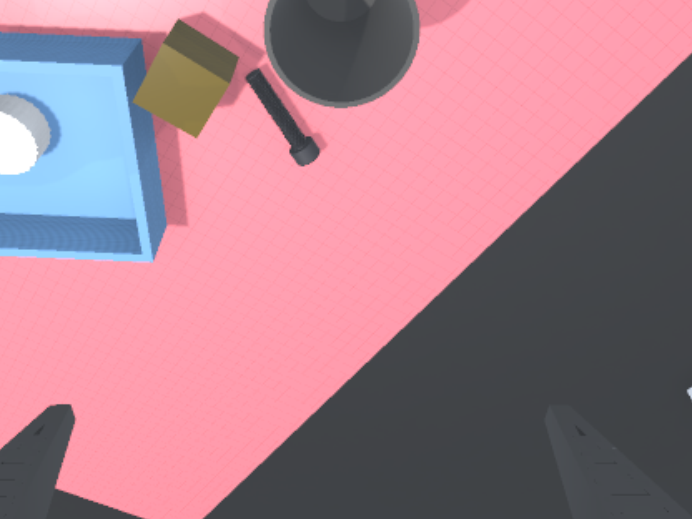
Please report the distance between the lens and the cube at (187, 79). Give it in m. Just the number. 0.364
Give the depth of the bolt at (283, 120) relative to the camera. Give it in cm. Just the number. 41.2
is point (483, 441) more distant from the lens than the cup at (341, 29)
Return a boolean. True
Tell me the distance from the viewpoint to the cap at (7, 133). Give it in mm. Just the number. 401
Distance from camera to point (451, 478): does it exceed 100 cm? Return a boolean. True
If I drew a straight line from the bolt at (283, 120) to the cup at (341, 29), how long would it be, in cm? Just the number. 7.0
